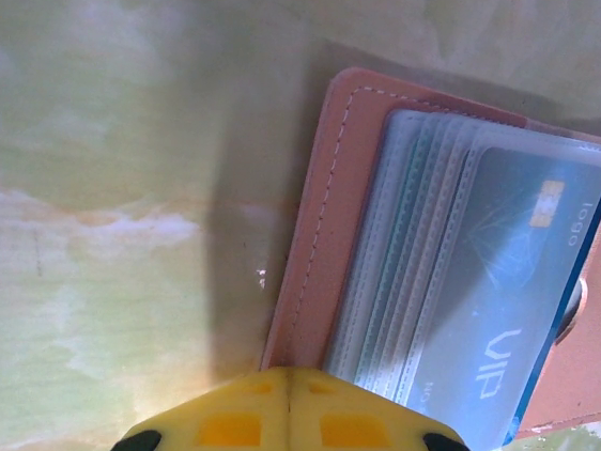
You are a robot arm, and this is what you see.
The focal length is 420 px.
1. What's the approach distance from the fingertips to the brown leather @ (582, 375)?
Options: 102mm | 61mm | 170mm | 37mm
37mm
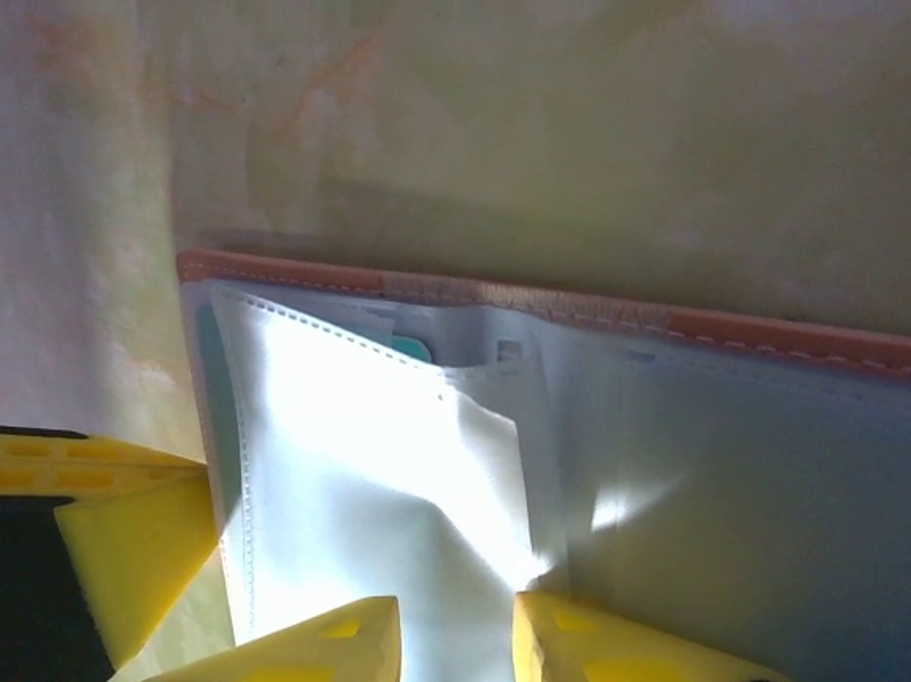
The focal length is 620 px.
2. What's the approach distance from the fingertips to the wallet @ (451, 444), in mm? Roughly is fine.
12mm
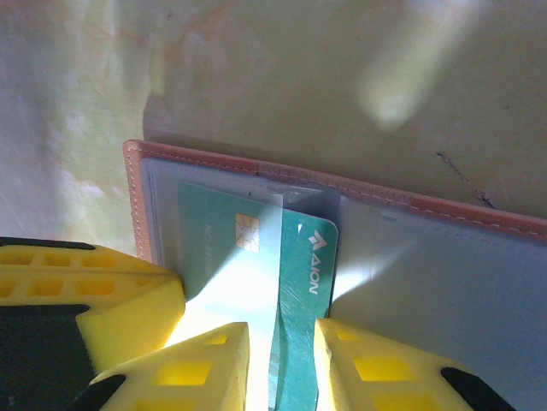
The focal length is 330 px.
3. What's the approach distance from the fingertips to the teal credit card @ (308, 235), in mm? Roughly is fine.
7mm
